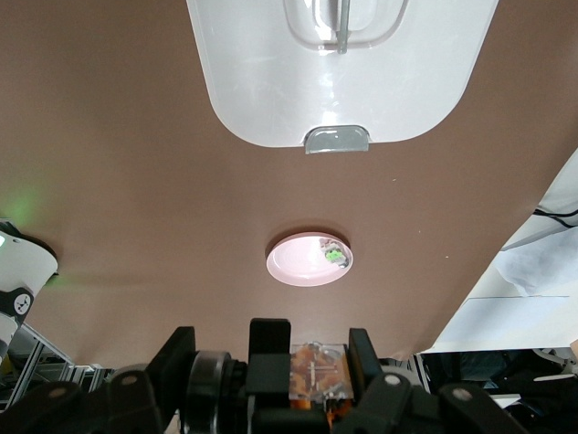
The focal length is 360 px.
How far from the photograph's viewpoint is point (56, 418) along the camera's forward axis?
9.5 centimetres

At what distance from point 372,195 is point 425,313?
54.3cm

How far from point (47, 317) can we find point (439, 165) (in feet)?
3.343

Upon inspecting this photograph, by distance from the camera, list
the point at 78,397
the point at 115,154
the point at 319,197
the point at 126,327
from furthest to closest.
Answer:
the point at 126,327
the point at 319,197
the point at 115,154
the point at 78,397

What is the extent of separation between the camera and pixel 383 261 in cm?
79.2

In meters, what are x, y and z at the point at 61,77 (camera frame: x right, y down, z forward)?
(-0.290, -0.178, 0.452)

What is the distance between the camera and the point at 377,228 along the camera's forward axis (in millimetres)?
703

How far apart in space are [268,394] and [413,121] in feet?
0.983

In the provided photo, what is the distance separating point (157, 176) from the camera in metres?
0.582

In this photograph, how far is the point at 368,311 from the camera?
3.195 ft

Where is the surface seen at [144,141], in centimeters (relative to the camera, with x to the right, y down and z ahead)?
(-21.5, -11.3, 52.9)

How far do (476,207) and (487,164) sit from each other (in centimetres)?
11.2

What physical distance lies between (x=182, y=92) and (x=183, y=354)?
413 mm

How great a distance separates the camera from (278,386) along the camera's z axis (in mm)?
122

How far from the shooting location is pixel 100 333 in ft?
3.321

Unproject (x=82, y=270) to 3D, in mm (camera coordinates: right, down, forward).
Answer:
(-454, 119, 777)

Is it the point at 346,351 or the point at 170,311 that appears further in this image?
the point at 170,311

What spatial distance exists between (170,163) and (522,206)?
2.132ft

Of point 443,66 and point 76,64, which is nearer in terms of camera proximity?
point 443,66

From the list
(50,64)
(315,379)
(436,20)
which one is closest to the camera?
(315,379)

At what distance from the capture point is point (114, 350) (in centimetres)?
111.1

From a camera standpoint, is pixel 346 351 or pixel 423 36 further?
pixel 423 36

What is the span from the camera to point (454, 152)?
56.6 centimetres
